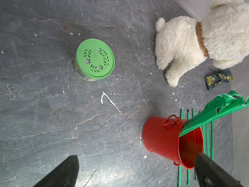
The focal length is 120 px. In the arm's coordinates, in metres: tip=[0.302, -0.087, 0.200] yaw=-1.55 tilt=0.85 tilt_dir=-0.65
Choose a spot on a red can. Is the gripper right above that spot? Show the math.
Red can: at (167, 138)
Where the gripper would land: (84, 133)
Error right in the picture ≈ 0.145 m
Error up in the picture ≈ -0.011 m
Picture right, in the arm's axes = (cos(yaw), sin(yaw)) = (cos(-1.55), sin(-1.55)) = (0.021, -1.000)
Picture up, in the arm's axes = (-sin(yaw), cos(yaw)) = (1.000, 0.021)
Move = error right × picture right + error up × picture up = 0.145 × (0.021, -1.000) + (-0.011) × (1.000, 0.021) = (-0.008, -0.145) m
New position = tip + move = (0.302, -0.087) + (-0.008, -0.145) = (0.294, -0.232) m
Length of the move = √((-0.008)² + (-0.145)²) = 0.145 m
Lined up (within 0.02 m)? 0.145 ≥ 0.02, so no
